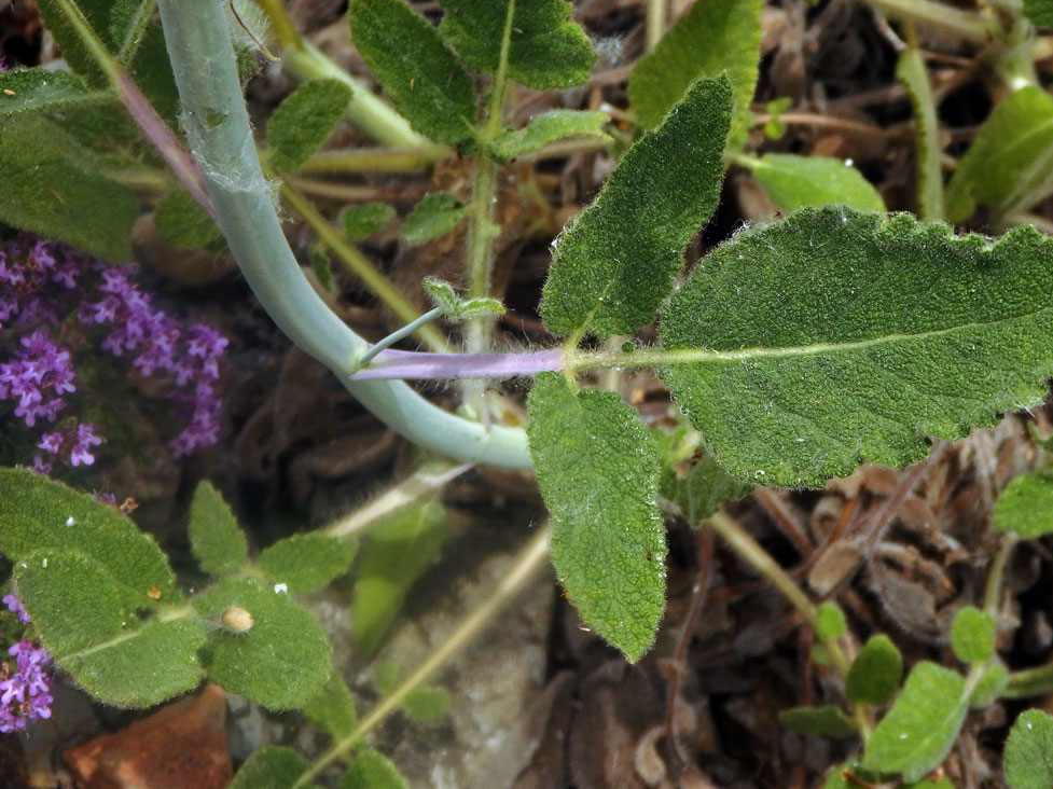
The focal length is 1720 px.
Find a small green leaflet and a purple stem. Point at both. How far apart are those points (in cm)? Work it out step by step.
Small green leaflet: at (881, 335), depth ≈ 19.4 cm
Purple stem: at (459, 363), depth ≈ 21.6 cm
Gap in the image plane ≈ 5.0 cm
Depth gap = 21.6 - 19.4 = 2.2 cm
Total distance = √(gap in the image plane² + depth gap²) = √(5.0² + 2.2²) = 5.5 cm
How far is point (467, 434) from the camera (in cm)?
24.8
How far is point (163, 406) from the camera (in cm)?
26.2
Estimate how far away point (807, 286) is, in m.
0.197
